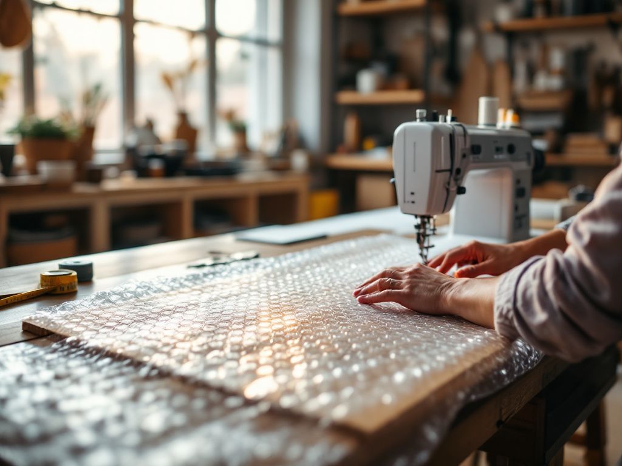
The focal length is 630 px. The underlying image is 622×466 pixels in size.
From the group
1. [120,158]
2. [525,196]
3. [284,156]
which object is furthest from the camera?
[284,156]

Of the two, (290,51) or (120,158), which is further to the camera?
(290,51)

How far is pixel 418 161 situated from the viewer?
4.39 feet

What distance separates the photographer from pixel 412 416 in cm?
71

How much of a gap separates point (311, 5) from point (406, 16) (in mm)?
826

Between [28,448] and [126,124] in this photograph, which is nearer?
[28,448]

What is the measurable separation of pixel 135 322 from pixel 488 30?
4.10 meters

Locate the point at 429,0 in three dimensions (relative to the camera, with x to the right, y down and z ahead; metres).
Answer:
(0.82, -1.62, 4.41)

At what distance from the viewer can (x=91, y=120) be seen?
3367mm

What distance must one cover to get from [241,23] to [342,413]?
4354mm

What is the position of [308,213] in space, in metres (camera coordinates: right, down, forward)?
(-0.01, -0.14, 4.36)

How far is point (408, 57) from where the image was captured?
4.93 meters

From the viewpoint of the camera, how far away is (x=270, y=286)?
4.14ft

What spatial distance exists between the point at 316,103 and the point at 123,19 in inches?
63.5

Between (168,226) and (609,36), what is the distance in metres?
3.19

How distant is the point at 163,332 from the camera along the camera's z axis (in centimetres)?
95

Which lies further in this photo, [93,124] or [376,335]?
[93,124]

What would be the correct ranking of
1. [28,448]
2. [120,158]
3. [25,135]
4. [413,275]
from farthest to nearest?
[120,158] → [25,135] → [413,275] → [28,448]

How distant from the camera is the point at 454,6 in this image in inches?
185

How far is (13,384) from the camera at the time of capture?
0.79 metres

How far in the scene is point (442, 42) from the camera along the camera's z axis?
4.75 meters

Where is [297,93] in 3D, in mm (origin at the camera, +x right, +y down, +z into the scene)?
(-102, -1090, 4953)

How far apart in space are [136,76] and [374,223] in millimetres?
2313
